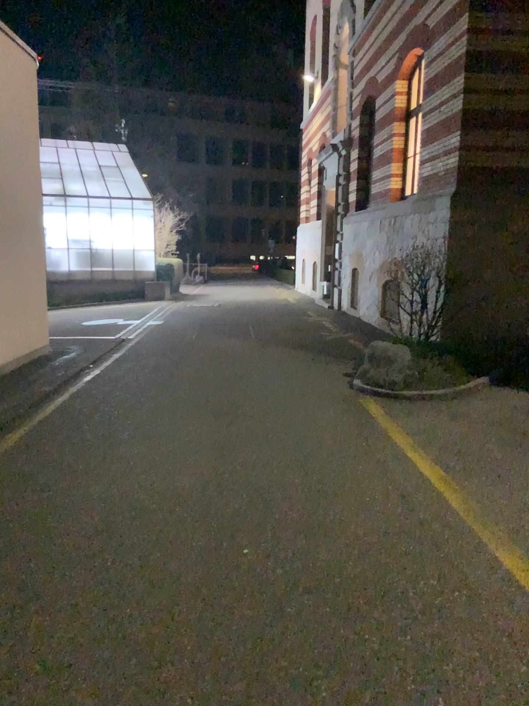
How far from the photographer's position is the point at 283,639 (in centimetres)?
231

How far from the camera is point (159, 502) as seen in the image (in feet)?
11.8

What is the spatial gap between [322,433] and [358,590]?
2272 millimetres

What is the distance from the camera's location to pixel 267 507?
11.5 feet

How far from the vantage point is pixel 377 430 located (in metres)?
4.91

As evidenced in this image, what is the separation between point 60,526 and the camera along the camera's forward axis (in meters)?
3.31

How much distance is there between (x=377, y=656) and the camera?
2.21 m

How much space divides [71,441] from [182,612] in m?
2.56

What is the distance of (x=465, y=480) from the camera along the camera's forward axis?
387 cm

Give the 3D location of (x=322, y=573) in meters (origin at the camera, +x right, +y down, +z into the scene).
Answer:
(0.28, 1.08, 2.78)

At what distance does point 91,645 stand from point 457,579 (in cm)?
163

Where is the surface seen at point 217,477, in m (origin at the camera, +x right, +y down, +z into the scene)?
(-0.31, 0.90, 3.98)

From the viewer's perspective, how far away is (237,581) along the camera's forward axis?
2.72 m

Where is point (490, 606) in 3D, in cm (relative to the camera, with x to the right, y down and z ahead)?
(97, 111, 250)

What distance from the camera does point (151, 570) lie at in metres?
2.83

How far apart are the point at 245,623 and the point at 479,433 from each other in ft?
9.88

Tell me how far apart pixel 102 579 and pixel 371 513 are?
154 cm
